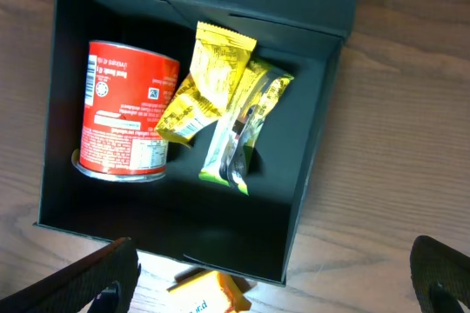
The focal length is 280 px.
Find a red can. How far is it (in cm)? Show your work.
Position in the image: (124, 109)
Opposite edges: (122, 181), (135, 48)
Apparent span = √((135 − 122)² + (181 − 48)²) = 134 px
Physical span ≈ 9.9 cm
Depth = focal length × physical span / apparent span = 280 × 9.9 / 134 = 20.7 cm
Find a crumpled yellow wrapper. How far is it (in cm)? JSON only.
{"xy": [207, 83], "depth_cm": 22.4}
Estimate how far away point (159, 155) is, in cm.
23.3
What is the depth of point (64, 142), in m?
0.22
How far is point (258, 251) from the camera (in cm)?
24.5
